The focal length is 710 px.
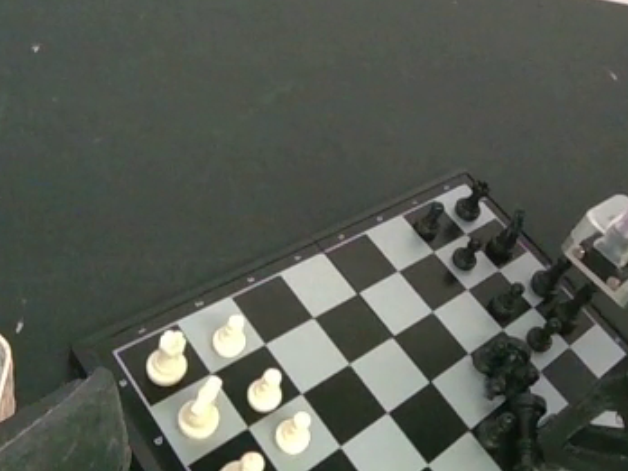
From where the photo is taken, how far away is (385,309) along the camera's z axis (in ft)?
1.313

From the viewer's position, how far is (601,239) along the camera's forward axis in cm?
27.7

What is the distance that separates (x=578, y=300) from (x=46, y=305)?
0.965 feet

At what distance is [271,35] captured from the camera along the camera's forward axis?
0.552 m

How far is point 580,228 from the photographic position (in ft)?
0.948

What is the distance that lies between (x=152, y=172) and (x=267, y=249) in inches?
3.35

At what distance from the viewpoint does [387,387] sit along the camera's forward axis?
1.216 ft

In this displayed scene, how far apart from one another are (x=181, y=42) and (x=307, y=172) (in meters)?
0.143

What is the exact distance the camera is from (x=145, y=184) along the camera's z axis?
16.89 inches

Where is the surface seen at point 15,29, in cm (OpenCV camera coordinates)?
(-19.6, -13.6, 48.0)

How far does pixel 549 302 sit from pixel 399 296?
10.3cm

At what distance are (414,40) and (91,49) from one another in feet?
0.881

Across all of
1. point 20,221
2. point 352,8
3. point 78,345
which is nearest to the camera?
point 78,345

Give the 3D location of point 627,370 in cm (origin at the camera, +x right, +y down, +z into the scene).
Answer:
(12.9, 5.6, 28.4)

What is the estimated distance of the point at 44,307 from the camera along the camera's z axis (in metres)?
0.367

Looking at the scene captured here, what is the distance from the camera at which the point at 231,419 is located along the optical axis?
1.114 feet

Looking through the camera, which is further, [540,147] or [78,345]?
[540,147]

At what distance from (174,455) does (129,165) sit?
0.605 ft

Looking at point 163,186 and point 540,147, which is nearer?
point 163,186

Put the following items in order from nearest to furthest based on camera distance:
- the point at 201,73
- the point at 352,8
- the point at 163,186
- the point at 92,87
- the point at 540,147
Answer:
the point at 163,186 < the point at 92,87 < the point at 201,73 < the point at 540,147 < the point at 352,8

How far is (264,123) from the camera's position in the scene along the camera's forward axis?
19.25 inches

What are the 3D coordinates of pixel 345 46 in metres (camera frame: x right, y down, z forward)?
(0.026, -0.156, 0.571)

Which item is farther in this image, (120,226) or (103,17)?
(103,17)
